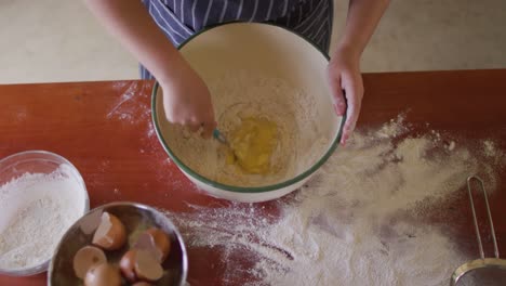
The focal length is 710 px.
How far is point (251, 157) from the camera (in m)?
1.051
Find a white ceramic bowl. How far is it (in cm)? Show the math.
Pixel: (266, 62)
Endpoints: (253, 200), (260, 25)
Size in the image = √((260 − 253)² + (200 − 25)²) = 175 px
Real size ≈ 26.2 cm
Depth = focal length × real size / size in the image = 710 × 26.2 / 175 = 106.3 cm
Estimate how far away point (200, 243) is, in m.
1.000
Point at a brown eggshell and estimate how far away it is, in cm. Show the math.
Pixel: (109, 233)
Endpoints: (109, 213), (109, 249)
Size in the image = 249 − 213 = 36 px
Real size ≈ 4.8 cm
Depth = focal length × real size / size in the image = 710 × 4.8 / 36 = 94.7 cm
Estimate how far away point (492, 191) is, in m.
1.051
